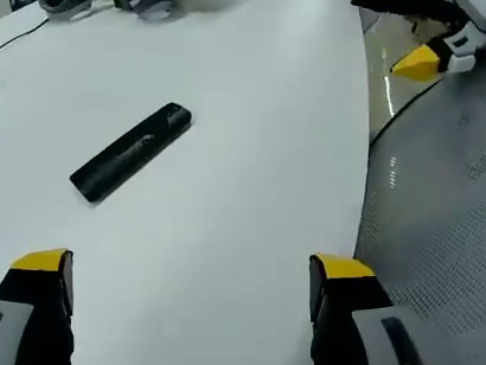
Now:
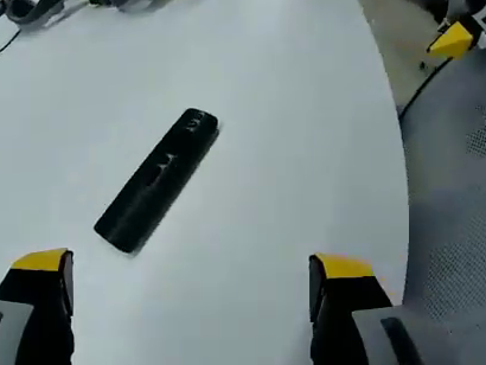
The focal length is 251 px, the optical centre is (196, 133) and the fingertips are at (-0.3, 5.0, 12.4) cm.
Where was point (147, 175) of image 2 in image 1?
[122, 146]
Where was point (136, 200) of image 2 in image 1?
[108, 163]
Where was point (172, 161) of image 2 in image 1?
[144, 139]
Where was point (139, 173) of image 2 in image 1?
[116, 144]
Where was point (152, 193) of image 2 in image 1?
[122, 160]
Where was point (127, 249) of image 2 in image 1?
[91, 199]
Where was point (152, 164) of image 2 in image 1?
[128, 139]
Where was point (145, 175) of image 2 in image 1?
[120, 146]
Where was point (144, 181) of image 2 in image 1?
[117, 151]
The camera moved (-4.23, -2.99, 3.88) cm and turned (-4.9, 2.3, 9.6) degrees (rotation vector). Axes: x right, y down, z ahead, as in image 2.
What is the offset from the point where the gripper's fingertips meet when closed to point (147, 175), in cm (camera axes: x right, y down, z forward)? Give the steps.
Same point in image 1: (122, 146)
Lens distortion: small
Corrected for the turn = (122, 146) rotated by (4.9, -2.3, -9.6) degrees = (113, 138)
Parallax in y = 138 - 175 = -37 px
Pixels from centre = 138 - 133 = 5 px
Depth = (focal length * move down - pixels from centre * move ahead) / parallax = (251 * (-2.99) - 5 * 3.88) / (-37) = (-750.49 - 19.4) / (-37) = -769.89 / (-37) = 20.8 cm
Right of the camera = (x - centre x) * depth / focal length = (147 - 196) * 20.8 / 251 = -4.1 cm
Down from the camera = (y - centre y) * depth / focal length = (175 - 133) * 20.8 / 251 = 3.5 cm
Offset = (right, down, depth) - fingertips = (-4.1, 3.5, 20.8) - (-0.3, 5.0, 12.4) = (-3.8, -1.5, 8.4) cm
Is that point where the fingertips would close? no
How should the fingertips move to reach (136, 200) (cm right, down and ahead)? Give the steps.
Same point in image 1: (108, 163)
Lens distortion: small
Corrected for the turn = (108, 163) rotated by (4.9, -2.3, -9.6) degrees = (102, 157)
Parallax in y = 157 - 200 = -43 px
Pixels from centre = 157 - 133 = 24 px
Depth = (focal length * move down - pixels from centre * move ahead) / parallax = (251 * (-2.99) - 24 * 3.88) / (-43) = (-750.49 - 93.12) / (-43) = -843.61 / (-43) = 19.6 cm
Right of the camera: about -4.8 cm
Down from the camera: about 5.5 cm
Offset = (right, down, depth) - fingertips = (-4.8, 5.5, 19.6) - (-0.3, 5.0, 12.4) = (-4.5, 0.5, 7.2) cm
Is that point where the fingertips would close? no
